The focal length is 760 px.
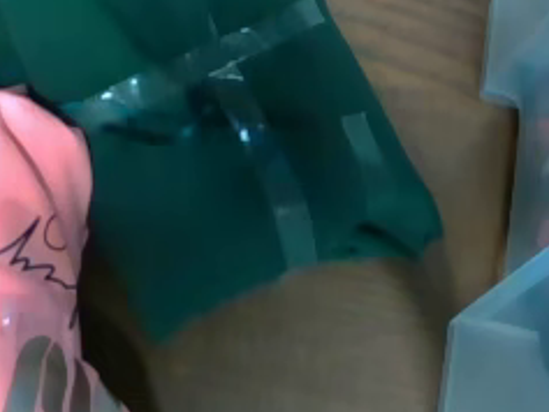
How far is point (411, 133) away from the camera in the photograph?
0.34 m

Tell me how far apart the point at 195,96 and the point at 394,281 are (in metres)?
0.11

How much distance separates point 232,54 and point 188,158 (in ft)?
0.15

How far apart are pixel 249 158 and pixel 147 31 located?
0.06m

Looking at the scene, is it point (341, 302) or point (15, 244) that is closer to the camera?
point (15, 244)

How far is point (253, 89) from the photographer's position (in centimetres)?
28.2

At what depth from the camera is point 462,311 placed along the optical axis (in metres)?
0.32

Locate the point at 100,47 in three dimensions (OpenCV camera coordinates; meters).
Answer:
(-0.065, -0.059, 0.274)

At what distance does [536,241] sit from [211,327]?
0.13 metres

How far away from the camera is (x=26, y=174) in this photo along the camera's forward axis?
242 mm

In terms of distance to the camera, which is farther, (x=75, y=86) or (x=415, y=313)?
(x=415, y=313)

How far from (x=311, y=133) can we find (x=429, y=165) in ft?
0.25

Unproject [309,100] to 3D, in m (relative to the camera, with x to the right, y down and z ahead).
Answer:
(0.012, -0.040, 0.286)

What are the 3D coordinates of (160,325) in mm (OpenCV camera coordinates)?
(-39, 40, 254)

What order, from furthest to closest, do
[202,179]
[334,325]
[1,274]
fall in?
[334,325] → [202,179] → [1,274]

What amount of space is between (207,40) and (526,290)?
14.4 centimetres

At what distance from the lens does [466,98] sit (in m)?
0.35

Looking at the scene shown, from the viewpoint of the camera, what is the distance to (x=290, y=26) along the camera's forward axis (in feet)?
0.98

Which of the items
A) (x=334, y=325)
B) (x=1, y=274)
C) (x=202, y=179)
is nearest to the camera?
(x=1, y=274)

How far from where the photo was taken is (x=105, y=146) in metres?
0.27

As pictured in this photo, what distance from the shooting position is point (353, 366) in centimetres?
30.3

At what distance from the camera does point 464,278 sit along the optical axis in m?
0.32

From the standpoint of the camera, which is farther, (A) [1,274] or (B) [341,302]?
(B) [341,302]
